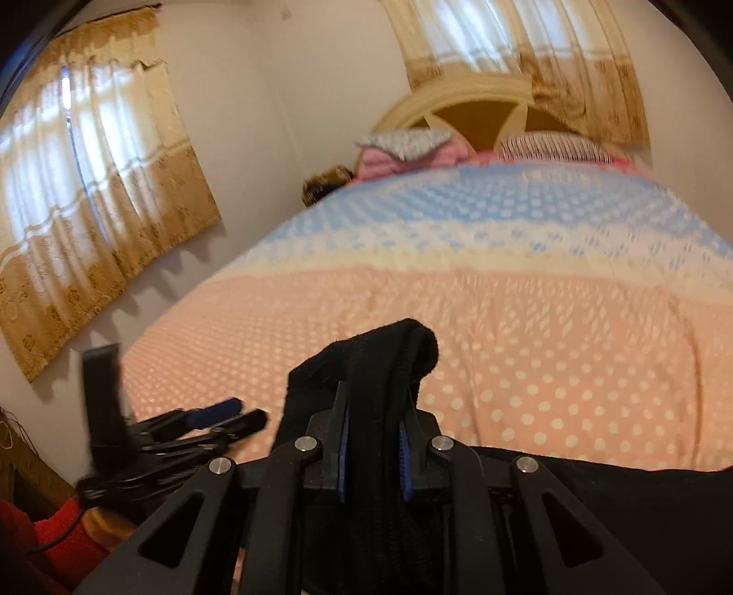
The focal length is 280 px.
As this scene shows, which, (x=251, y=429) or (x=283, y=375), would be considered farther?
(x=283, y=375)

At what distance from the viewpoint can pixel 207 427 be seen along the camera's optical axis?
8.28 inches

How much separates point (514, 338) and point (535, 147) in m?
1.354

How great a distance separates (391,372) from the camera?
10.4 cm

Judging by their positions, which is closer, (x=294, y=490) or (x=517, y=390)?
(x=294, y=490)

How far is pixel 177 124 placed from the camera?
106.7cm

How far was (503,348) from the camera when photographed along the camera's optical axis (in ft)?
0.790

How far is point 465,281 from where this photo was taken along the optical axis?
1.204ft

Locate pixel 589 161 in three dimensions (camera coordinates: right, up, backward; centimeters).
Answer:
(104.2, 73.3, -88.7)

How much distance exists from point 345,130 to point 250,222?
0.933 meters

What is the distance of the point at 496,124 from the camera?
4.094ft

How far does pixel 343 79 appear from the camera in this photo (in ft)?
4.798

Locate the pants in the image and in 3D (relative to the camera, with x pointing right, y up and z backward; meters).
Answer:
(366, 366), at (-0.001, -0.020, -0.110)

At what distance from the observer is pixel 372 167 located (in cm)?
133.4

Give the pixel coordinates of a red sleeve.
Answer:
[70, 556]

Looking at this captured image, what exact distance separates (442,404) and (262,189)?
6.465 ft

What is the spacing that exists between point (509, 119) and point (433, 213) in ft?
3.986

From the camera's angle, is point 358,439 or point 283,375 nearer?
point 358,439

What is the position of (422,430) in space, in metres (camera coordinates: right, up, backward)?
(0.017, -0.037, -0.087)
